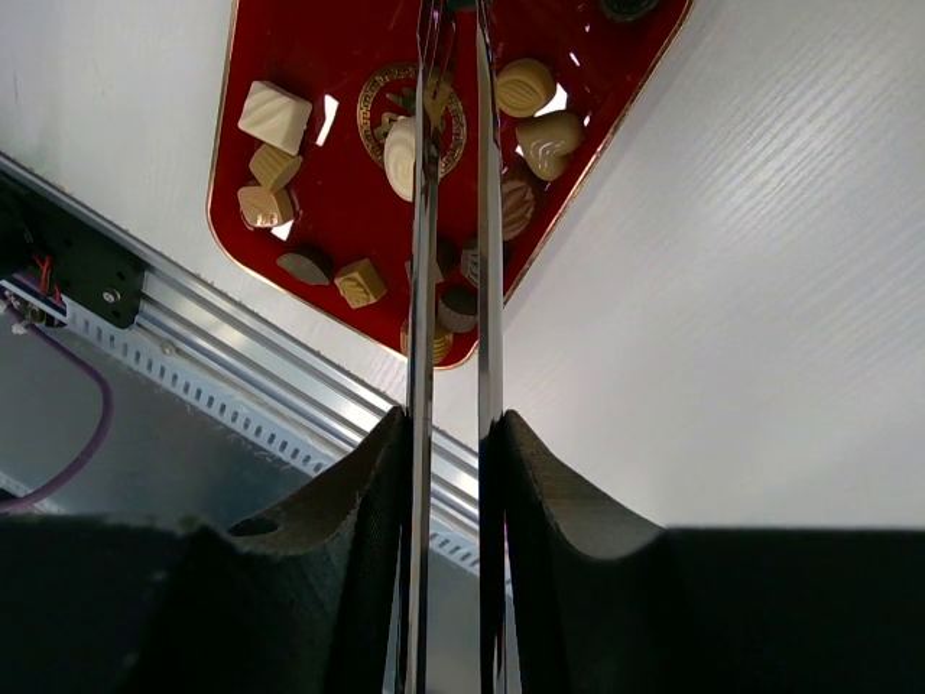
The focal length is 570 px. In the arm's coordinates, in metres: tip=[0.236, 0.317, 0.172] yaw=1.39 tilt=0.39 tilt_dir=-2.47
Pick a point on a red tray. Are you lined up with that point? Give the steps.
Red tray: pixel (315, 49)
Spot straight below the gripper: (547, 218)
Gap right in the picture ≈ -0.115 m
Gap up in the picture ≈ 0.061 m
Picture right, in the arm's axes = (cos(yaw), sin(yaw)) = (cos(1.39), sin(1.39)) = (0.180, 0.984)
Picture up, in the arm's axes = (-sin(yaw), cos(yaw)) = (-0.984, 0.180)
Move = gap right × picture right + gap up × picture up = -0.115 × (0.180, 0.984) + 0.061 × (-0.984, 0.180) = (-0.081, -0.102) m
Target = tip + move = (0.236, 0.317) + (-0.081, -0.102) = (0.155, 0.215) m
Distance to move = √((-0.081)² + (-0.102)²) = 0.130 m
Lined up (within 0.02 m)? 0.130 ≥ 0.02, so no
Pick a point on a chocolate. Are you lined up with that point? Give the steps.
Chocolate: pixel (457, 310)
Spot straight below the gripper: (547, 218)
Gap right in the picture ≈ -0.044 m
Gap up in the picture ≈ -0.057 m
Picture right, in the arm's axes = (cos(yaw), sin(yaw)) = (cos(1.39), sin(1.39)) = (0.180, 0.984)
Picture up, in the arm's axes = (-sin(yaw), cos(yaw)) = (-0.984, 0.180)
Move = gap right × picture right + gap up × picture up = -0.044 × (0.180, 0.984) + (-0.057) × (-0.984, 0.180) = (0.048, -0.054) m
Target = tip + move = (0.236, 0.317) + (0.048, -0.054) = (0.284, 0.263) m
Distance to move = √(0.048² + (-0.054)²) = 0.072 m
Lined up (within 0.02 m)? 0.072 ≥ 0.02, so no
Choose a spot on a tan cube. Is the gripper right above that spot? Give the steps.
Tan cube: pixel (357, 281)
Spot straight below the gripper: (547, 218)
Gap right in the picture ≈ -0.101 m
Gap up in the picture ≈ -0.051 m
Picture right, in the arm's axes = (cos(yaw), sin(yaw)) = (cos(1.39), sin(1.39)) = (0.180, 0.984)
Picture up, in the arm's axes = (-sin(yaw), cos(yaw)) = (-0.984, 0.180)
Move = gap right × picture right + gap up × picture up = -0.101 × (0.180, 0.984) + (-0.051) × (-0.984, 0.180) = (0.032, -0.109) m
Target = tip + move = (0.236, 0.317) + (0.032, -0.109) = (0.268, 0.208) m
Distance to move = √(0.032² + (-0.109)²) = 0.114 m
Lined up (within 0.02 m)? 0.114 ≥ 0.02, so no
